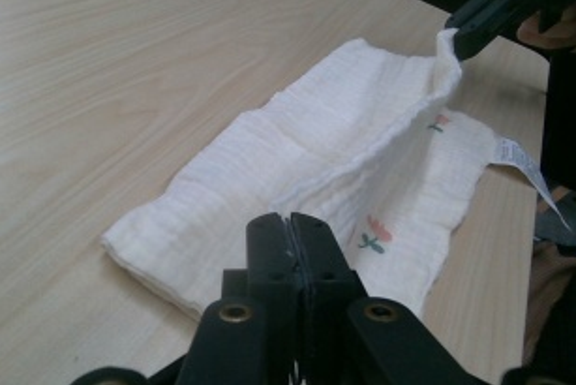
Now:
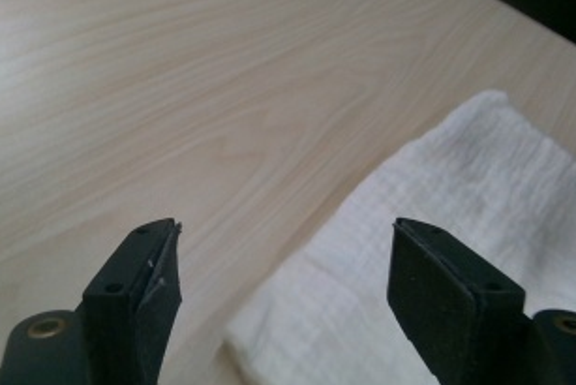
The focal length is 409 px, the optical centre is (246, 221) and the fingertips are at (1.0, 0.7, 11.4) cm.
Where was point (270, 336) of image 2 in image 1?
[139, 234]
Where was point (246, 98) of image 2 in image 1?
[141, 69]
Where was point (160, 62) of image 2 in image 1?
[60, 47]
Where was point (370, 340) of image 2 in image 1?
[236, 231]
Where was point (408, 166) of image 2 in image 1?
[274, 104]
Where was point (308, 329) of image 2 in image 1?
[175, 224]
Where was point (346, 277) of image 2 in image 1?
[213, 183]
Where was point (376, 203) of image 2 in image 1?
[243, 132]
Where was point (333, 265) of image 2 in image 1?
[201, 176]
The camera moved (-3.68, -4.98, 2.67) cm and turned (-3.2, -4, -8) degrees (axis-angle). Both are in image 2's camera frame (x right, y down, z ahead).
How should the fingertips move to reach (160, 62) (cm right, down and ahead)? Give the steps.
Same point in image 1: (60, 47)
Lens distortion: small
Without the rotation = (60, 47) rotated by (3.2, 4, 8) degrees = (116, 2)
Parallax in y = 2 - 62 = -60 px
Pixels from centre = 2 - 221 = -219 px
Depth = (focal length · move down - pixels from centre · move ahead) / parallax = (409 · (-4.98) - (-219) · 2.67) / (-60) = (-2036.82 - (-584.73)) / (-60) = -1452.09 / (-60) = 24.2 cm
Right of the camera = (x - centre x) · depth / focal length = (160 - 246) · 24.2 / 409 = -5.1 cm
Down from the camera = (y - centre y) · depth / focal length = (62 - 221) · 24.2 / 409 = -9.4 cm
From the fingertips = (right, down, depth) - fingertips = (-5.1, -9.4, 24.2) - (1.0, 0.7, 11.4) = (-6.1, -10.1, 12.8) cm
If I closed now, would that point be between the fingertips? no
